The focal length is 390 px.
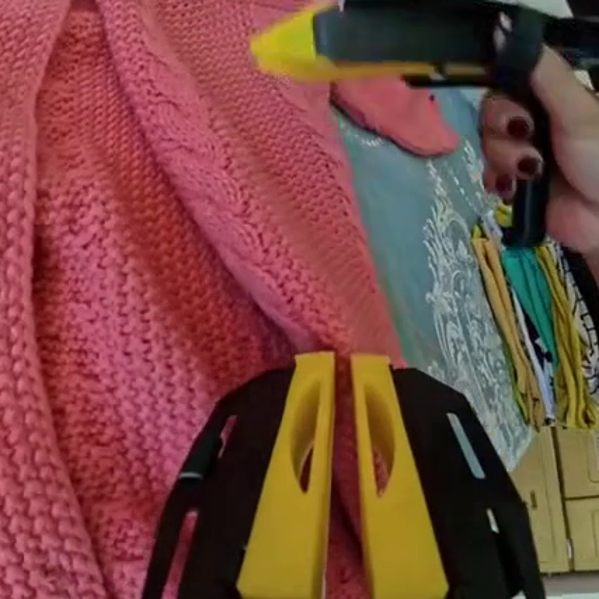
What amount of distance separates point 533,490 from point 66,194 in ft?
5.486

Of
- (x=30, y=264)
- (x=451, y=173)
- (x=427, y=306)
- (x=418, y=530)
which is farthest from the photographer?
(x=451, y=173)

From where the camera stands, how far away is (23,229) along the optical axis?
121 mm

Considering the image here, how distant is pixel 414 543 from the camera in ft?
0.202

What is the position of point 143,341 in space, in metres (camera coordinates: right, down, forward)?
(-0.058, 0.014, 0.141)

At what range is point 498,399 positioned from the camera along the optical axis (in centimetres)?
45.0

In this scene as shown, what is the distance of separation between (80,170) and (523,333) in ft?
1.896

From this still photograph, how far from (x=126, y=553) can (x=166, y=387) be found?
0.205ft

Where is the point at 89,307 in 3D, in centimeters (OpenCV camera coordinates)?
(-7.9, 0.1, 13.8)

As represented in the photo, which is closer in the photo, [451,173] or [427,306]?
[427,306]

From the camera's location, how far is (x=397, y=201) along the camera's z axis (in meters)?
0.419

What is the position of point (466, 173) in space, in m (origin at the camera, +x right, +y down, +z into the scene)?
(0.319, -0.258, 0.718)

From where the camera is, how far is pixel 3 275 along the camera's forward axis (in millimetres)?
116

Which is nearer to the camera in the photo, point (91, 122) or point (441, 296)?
point (91, 122)

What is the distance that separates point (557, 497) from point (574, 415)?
3.705 ft

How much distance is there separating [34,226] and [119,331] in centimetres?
5.2

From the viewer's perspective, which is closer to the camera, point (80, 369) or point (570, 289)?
point (80, 369)

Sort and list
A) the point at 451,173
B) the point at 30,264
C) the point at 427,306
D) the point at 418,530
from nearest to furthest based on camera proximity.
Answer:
the point at 418,530 < the point at 30,264 < the point at 427,306 < the point at 451,173

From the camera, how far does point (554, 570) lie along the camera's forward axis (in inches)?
43.26

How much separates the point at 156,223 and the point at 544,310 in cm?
54.2

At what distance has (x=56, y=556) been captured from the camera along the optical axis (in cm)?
9.6

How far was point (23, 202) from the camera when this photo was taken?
121mm

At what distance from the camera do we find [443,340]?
0.388 metres
